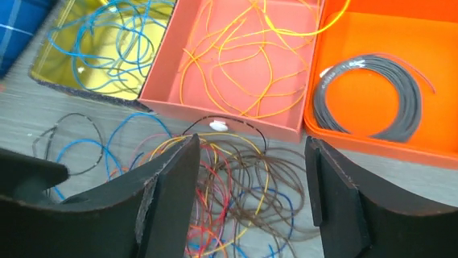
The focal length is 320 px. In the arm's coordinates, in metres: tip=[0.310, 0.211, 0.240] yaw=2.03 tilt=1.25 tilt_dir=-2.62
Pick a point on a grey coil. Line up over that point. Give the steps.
Grey coil: pixel (405, 125)
Spot straight below the gripper: (291, 196)
Error right in the image: about 0.129 m
Error up in the image: about 0.073 m
Image right, in the arm's axes = (cos(yaw), sin(yaw)) = (cos(2.03), sin(2.03)) = (-0.443, 0.896)
Image up, in the arm's axes = (-sin(yaw), cos(yaw)) = (-0.896, -0.443)
Move = error right * image right + error up * image up = 0.129 * (-0.443, 0.896) + 0.073 * (-0.896, -0.443) = (-0.123, 0.083) m
Goal = tip + move = (0.310, 0.211) + (-0.123, 0.083) = (0.187, 0.294) m
Length of the move = sqrt((-0.123)^2 + 0.083^2) = 0.148 m
Lined up to begin with (within 0.02 m)? 0.148 >= 0.02, so no
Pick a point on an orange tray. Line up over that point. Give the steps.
Orange tray: pixel (446, 33)
Spot straight below the gripper: (291, 196)
Error right in the image: about 0.196 m
Error up in the image: about 0.191 m
Image right, in the arm's axes = (cos(yaw), sin(yaw)) = (cos(2.03), sin(2.03)) = (-0.443, 0.896)
Image up, in the arm's axes = (-sin(yaw), cos(yaw)) = (-0.896, -0.443)
Move = error right * image right + error up * image up = 0.196 * (-0.443, 0.896) + 0.191 * (-0.896, -0.443) = (-0.258, 0.091) m
Goal = tip + move = (0.310, 0.211) + (-0.258, 0.091) = (0.052, 0.302) m
Length of the move = sqrt((-0.258)^2 + 0.091^2) = 0.274 m
Lined up to begin with (within 0.02 m)? 0.274 >= 0.02, so no
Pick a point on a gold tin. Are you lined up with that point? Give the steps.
Gold tin: pixel (52, 68)
Spot straight below the gripper: (291, 196)
Error right in the image: about -0.320 m
Error up in the image: about 0.166 m
Image right, in the arm's axes = (cos(yaw), sin(yaw)) = (cos(2.03), sin(2.03)) = (-0.443, 0.896)
Image up, in the arm's axes = (-sin(yaw), cos(yaw)) = (-0.896, -0.443)
Move = error right * image right + error up * image up = -0.320 * (-0.443, 0.896) + 0.166 * (-0.896, -0.443) = (-0.007, -0.360) m
Goal = tip + move = (0.310, 0.211) + (-0.007, -0.360) = (0.303, -0.149) m
Length of the move = sqrt((-0.007)^2 + (-0.360)^2) = 0.360 m
Lined up (within 0.02 m)? 0.360 >= 0.02, so no
